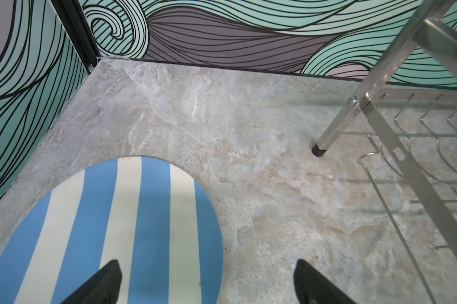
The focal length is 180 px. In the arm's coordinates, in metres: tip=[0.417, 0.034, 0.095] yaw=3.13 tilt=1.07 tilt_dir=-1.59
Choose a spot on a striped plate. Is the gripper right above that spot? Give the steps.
Striped plate: pixel (131, 211)
Where the gripper would land: (204, 280)
Error right in the picture ≈ -0.079 m
Error up in the picture ≈ 0.062 m
Picture right, in the arm's axes = (cos(yaw), sin(yaw)) = (cos(3.13), sin(3.13)) = (-1.000, 0.012)
Picture up, in the arm's axes = (-sin(yaw), cos(yaw)) = (-0.012, -1.000)
Move = error right × picture right + error up × picture up = -0.079 × (-1.000, 0.012) + 0.062 × (-0.012, -1.000) = (0.078, -0.063) m
New position = tip + move = (0.417, 0.034) + (0.078, -0.063) = (0.495, -0.029) m
Distance to move = √(0.078² + (-0.063)²) = 0.100 m
Lined up (within 0.02 m)? 0.100 ≥ 0.02, so no
